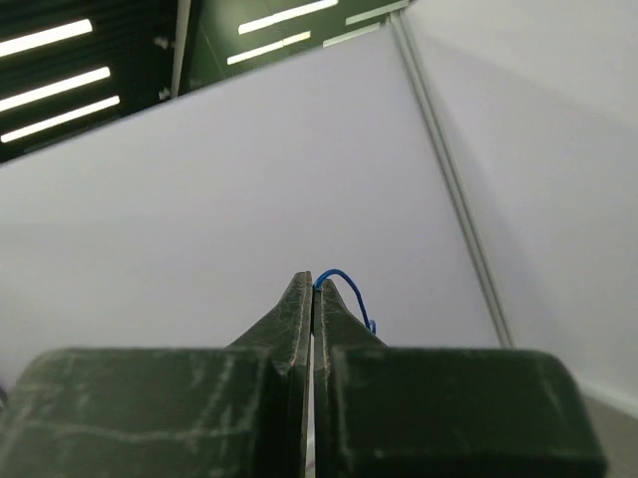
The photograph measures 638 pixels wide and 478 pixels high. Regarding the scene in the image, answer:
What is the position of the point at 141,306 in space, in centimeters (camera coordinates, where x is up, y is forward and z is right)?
(-13.2, 75.5, -34.9)

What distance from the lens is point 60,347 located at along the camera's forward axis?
0.71 m

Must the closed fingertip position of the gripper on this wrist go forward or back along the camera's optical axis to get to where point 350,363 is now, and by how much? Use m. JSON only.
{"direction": "back", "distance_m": 0.113}

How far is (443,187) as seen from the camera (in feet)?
3.18

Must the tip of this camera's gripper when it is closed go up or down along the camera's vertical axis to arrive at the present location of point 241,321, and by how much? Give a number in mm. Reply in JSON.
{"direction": "down", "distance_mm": 156}

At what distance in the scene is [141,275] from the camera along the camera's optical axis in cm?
75.2

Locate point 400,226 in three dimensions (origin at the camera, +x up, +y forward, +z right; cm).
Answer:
(2.9, 93.5, 19.1)

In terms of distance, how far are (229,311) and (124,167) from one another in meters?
0.35

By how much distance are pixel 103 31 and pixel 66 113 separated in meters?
0.85

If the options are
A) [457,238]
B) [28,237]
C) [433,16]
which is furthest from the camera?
[457,238]

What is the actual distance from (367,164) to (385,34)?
0.987 feet

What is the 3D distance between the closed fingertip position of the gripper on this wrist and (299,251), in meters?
0.71

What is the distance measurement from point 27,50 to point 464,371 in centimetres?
388.6

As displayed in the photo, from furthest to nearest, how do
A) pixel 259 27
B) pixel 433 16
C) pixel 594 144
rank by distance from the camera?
pixel 259 27
pixel 433 16
pixel 594 144

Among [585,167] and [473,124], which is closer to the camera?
[585,167]

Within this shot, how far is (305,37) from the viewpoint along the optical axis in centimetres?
287.0

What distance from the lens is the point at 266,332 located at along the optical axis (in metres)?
0.09

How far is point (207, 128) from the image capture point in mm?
773

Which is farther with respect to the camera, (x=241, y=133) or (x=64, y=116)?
(x=64, y=116)

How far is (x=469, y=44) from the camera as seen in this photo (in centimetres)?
76.3

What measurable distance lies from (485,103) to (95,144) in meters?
0.76

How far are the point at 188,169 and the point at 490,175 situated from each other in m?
0.65

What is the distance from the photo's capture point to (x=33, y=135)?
3.46 metres

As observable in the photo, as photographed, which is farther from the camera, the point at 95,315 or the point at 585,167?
the point at 95,315

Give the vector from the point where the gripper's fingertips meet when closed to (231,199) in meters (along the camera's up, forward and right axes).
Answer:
(0.098, 0.649, -0.178)

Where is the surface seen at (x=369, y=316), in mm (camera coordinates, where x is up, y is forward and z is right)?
(-184, 927, 116)

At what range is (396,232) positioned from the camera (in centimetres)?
93.3
